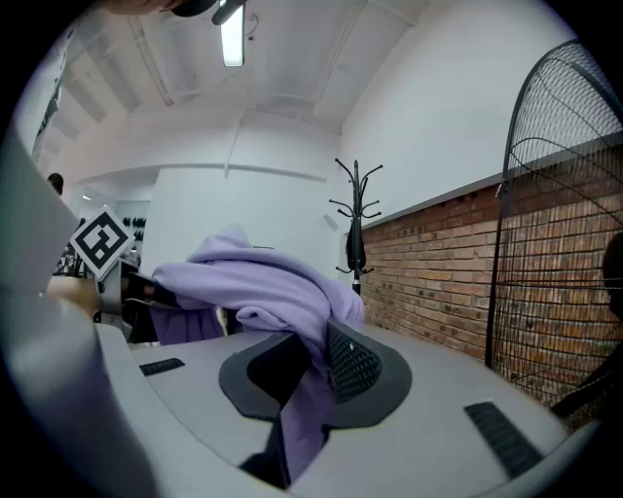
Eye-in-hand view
### From the camera, how far is the surface at <185, 175> in feet?
4.4 feet

### Camera distance of the surface at <359, 132> in feet?
4.4 feet

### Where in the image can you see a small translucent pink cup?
I don't see any small translucent pink cup in this image.

### Estimate depth: the coat rack. [feet]
2.7 feet

